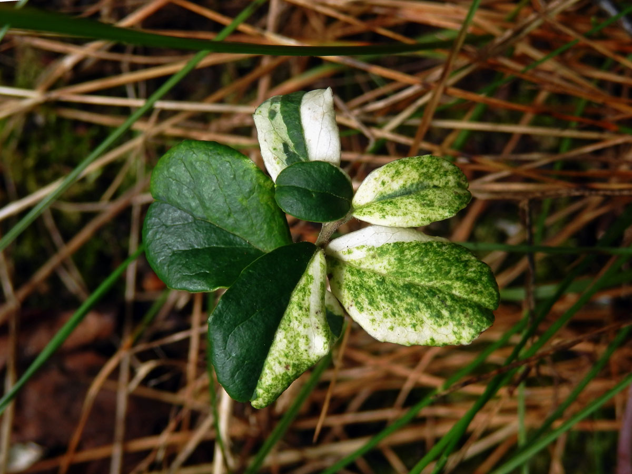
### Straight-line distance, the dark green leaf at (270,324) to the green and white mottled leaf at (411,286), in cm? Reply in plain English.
The segment joining the dark green leaf at (270,324) and the green and white mottled leaf at (411,286) has a length of 1.8 cm.

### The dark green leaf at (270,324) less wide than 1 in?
Yes

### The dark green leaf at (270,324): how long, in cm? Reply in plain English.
Judging from the image, the dark green leaf at (270,324) is about 2.1 cm long.

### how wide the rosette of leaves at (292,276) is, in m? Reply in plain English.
Measured across, the rosette of leaves at (292,276) comes to 0.045 m.

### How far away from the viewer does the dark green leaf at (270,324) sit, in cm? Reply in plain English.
The dark green leaf at (270,324) is at a depth of 8.0 cm.

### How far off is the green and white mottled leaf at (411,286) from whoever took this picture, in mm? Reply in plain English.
The camera sees the green and white mottled leaf at (411,286) at a depth of 82 mm.

